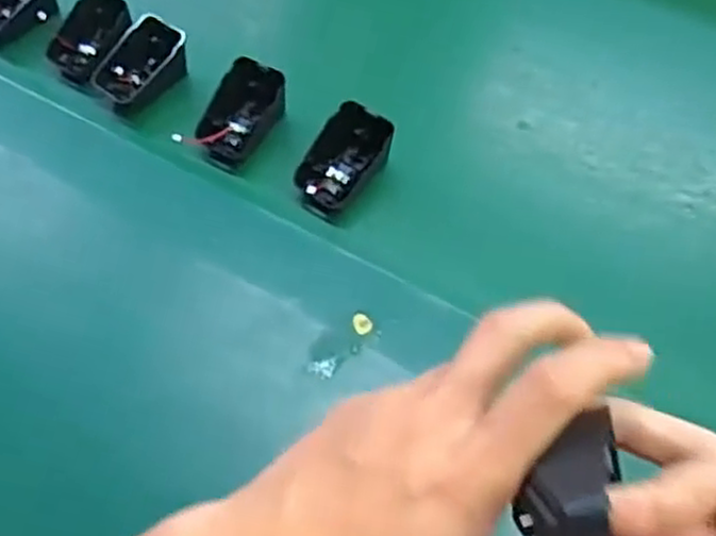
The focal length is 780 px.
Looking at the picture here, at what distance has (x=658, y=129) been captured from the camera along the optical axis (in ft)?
1.893

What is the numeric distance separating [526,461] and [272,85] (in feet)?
1.167

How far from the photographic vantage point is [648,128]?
22.76 inches

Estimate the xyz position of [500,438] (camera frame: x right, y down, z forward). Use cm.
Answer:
(4.4, 5.2, 25.0)

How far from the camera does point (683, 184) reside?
0.544 metres

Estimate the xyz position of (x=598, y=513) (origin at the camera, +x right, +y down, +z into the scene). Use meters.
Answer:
(0.065, 0.066, 0.223)

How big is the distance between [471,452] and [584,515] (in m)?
0.039

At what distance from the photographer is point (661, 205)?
528 mm

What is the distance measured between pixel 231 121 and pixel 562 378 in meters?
0.363

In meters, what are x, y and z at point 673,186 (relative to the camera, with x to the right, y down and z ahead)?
(0.215, -0.056, 0.544)

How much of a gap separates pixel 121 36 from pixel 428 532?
1.508 feet

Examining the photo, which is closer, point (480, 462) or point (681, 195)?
point (480, 462)

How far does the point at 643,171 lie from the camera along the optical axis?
1.811 ft

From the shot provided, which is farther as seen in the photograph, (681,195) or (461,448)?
(681,195)

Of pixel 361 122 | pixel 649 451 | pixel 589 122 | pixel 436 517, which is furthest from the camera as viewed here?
pixel 589 122

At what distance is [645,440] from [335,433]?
108 millimetres

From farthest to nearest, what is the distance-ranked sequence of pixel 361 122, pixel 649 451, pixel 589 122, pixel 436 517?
pixel 589 122
pixel 361 122
pixel 649 451
pixel 436 517

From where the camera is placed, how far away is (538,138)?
1.881 ft

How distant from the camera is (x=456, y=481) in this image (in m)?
0.248

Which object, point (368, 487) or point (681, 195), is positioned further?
point (681, 195)

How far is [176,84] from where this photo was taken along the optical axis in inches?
23.02

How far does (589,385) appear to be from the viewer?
25.6 centimetres

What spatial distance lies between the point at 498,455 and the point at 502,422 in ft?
0.033
